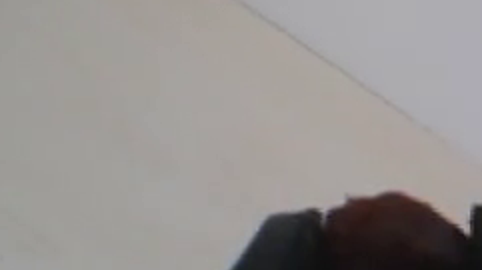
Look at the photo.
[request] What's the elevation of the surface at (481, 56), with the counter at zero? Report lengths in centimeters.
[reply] Its height is 6.1 centimeters.
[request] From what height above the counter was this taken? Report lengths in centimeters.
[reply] It's 25.2 centimeters up.
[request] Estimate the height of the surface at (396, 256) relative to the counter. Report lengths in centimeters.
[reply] Its height is 19.5 centimeters.
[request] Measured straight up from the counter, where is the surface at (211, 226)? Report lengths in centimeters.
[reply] Its height is 0.0 centimeters.
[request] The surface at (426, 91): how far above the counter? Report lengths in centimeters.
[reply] It's 2.0 centimeters up.
